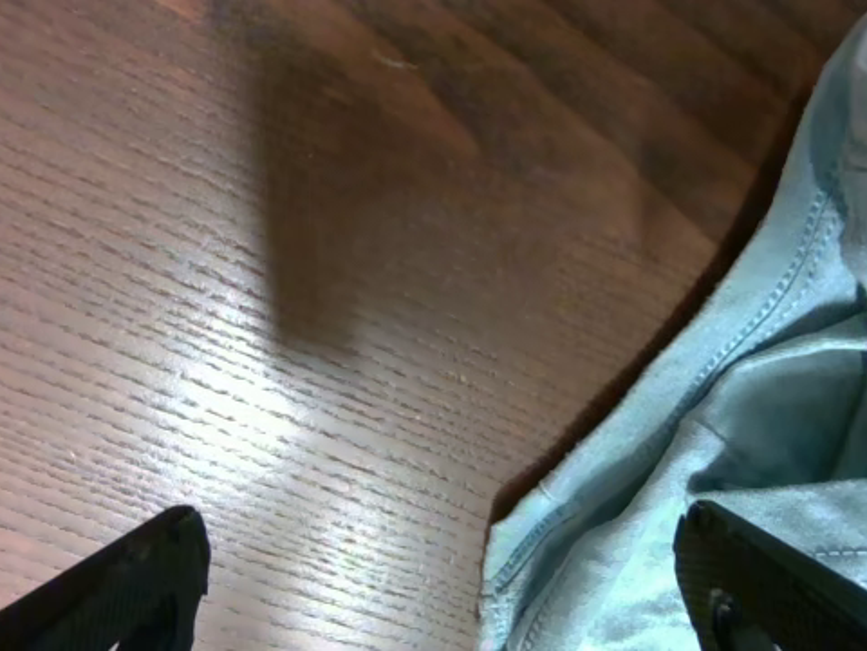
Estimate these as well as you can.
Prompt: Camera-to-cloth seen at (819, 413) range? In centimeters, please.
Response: Approximately 14.2 centimeters.

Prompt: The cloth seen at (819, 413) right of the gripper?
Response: Yep.

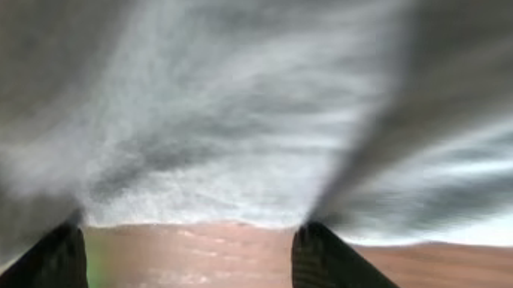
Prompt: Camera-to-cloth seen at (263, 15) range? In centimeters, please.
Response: Approximately 6.4 centimeters.

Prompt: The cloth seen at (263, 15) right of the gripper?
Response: Yep.

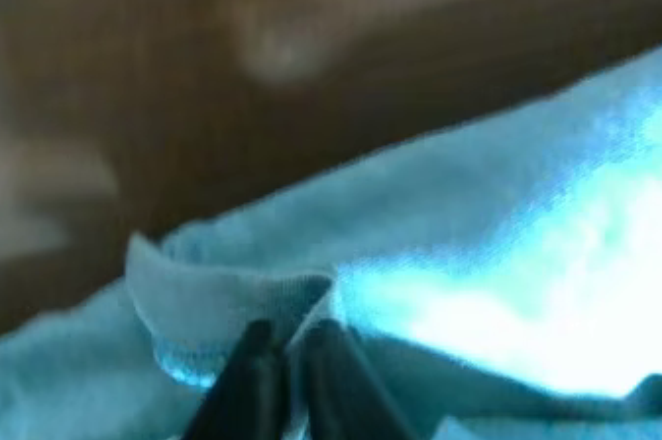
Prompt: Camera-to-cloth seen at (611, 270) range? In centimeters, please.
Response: Approximately 10.1 centimeters.

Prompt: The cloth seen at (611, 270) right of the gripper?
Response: Yep.

